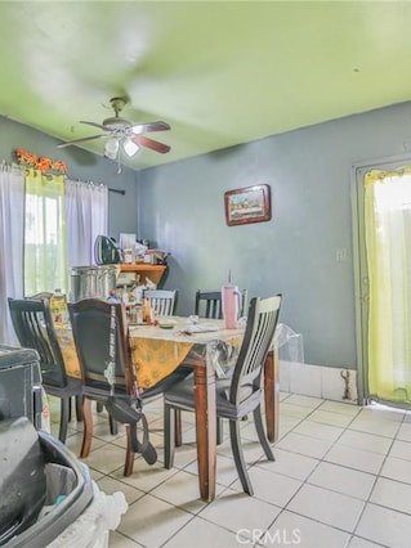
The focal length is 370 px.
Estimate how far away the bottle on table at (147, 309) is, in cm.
257.4
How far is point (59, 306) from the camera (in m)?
2.82
